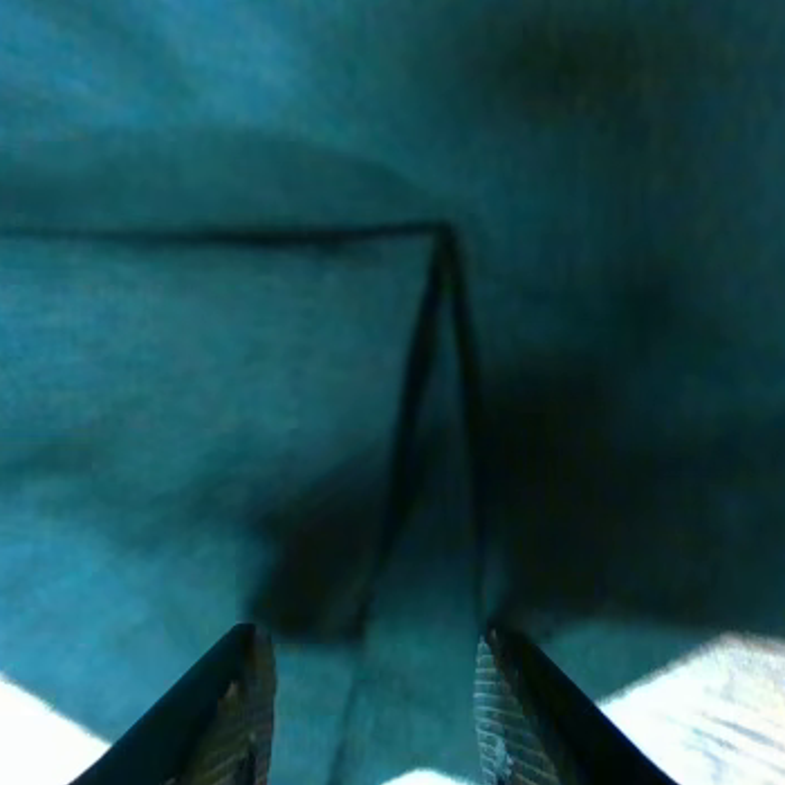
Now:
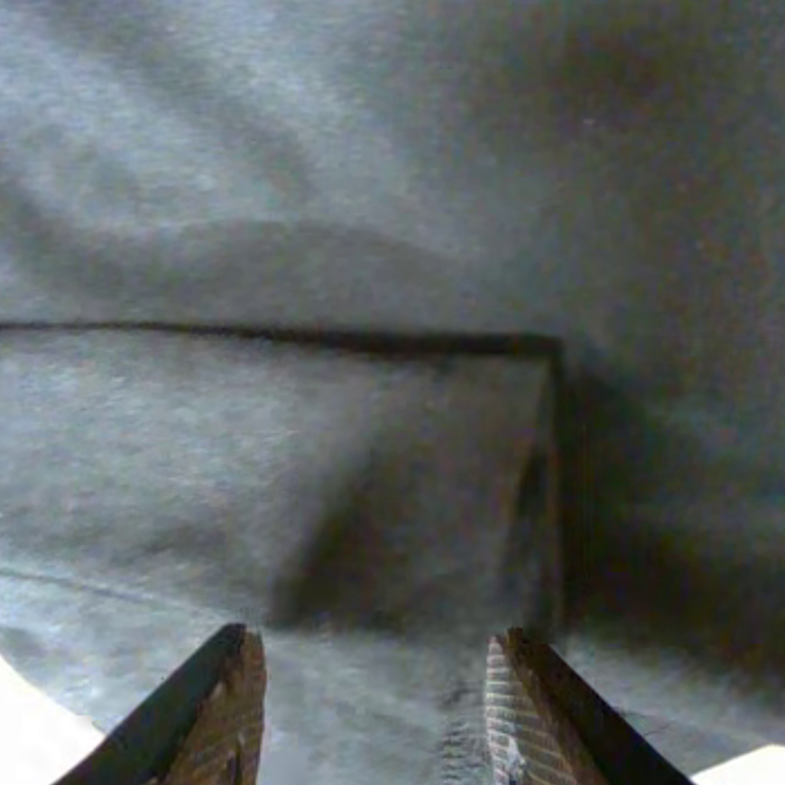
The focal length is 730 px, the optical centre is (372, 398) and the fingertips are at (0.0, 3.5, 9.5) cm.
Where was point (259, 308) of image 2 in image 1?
[130, 212]
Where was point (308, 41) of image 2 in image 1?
out of view
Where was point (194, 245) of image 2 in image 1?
[58, 152]
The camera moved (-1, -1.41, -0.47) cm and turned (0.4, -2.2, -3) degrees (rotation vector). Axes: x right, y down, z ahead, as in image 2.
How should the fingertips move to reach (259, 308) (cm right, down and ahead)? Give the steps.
Match in image 1: (130, 212)
Lens distortion: small
Corrected for the turn = (130, 212) rotated by (-0.4, 2.2, 3) degrees = (171, 208)
Shift in y = 208 - 308 = -100 px
Pixels from centre = 208 - 398 = -190 px
Depth = (focal length * move down - pixels from centre * move ahead) / shift = (730 * (-1.41) - (-190) * (-0.47)) / (-100) = (-1029.3 - 89.3) / (-100) = -1118.6 / (-100) = 11.2 cm
Right of the camera = (x - centre x) * depth / focal length = (259 - 372) * 11.2 / 730 = -1.7 cm
Down from the camera = (y - centre y) * depth / focal length = (308 - 398) * 11.2 / 730 = -1.4 cm
Offset = (right, down, depth) - fingertips = (-1.7, -1.4, 11.2) - (0.0, 3.5, 9.5) = (-1.7, -4.9, 1.7) cm
If I closed now, would that point be between the fingertips? no
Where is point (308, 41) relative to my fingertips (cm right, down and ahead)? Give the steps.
Match in image 1: out of view, so can't triangulate
Depth by eye ~ 10.4 cm
Right of the camera = (x - centre x) * depth / focal length = (308 - 372) * 10.4 / 730 = -0.9 cm
Down from the camera = (y - centre y) * depth / focal length = (41 - 398) * 10.4 / 730 = -5.1 cm
Offset = (right, down, depth) - fingertips = (-0.9, -5.1, 10.4) - (0.0, 3.5, 9.5) = (-0.9, -8.6, 0.9) cm
If I closed now, would that point be between the fingertips? no
